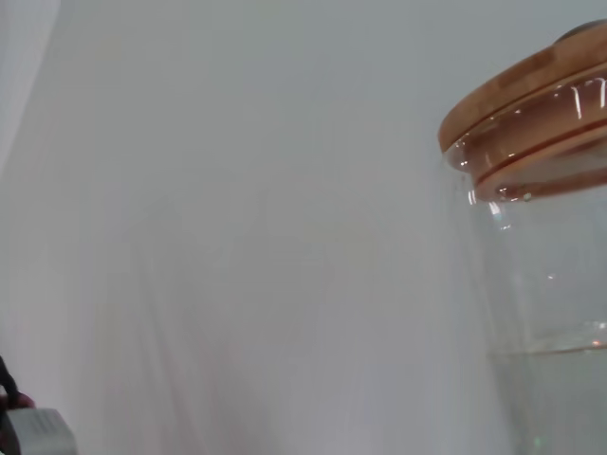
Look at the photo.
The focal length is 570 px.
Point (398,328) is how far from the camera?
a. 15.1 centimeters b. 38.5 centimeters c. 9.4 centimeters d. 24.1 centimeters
b
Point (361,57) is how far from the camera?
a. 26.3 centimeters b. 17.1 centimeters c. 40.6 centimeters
c
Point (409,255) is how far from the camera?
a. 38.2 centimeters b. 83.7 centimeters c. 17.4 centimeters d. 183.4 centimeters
a
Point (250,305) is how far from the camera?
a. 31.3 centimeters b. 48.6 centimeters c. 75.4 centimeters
b
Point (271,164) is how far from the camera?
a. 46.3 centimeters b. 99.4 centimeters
a
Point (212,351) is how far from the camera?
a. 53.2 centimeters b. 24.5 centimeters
a
